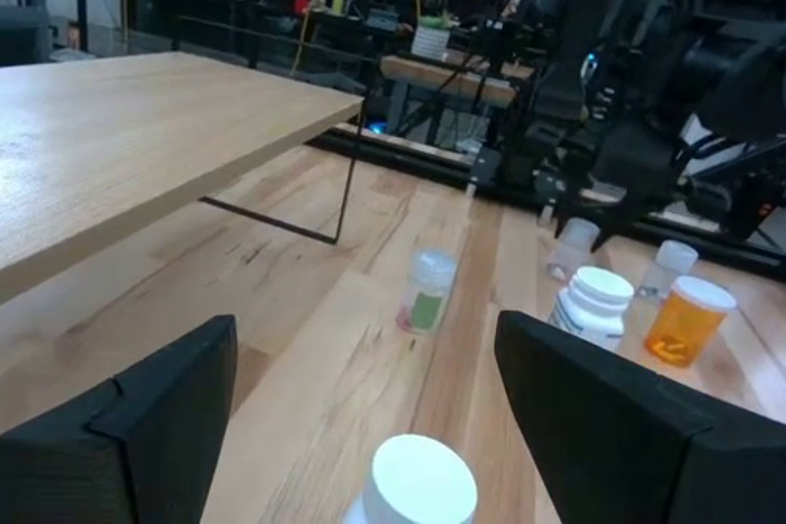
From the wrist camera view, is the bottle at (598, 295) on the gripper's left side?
No.

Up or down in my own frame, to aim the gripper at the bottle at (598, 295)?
Down.

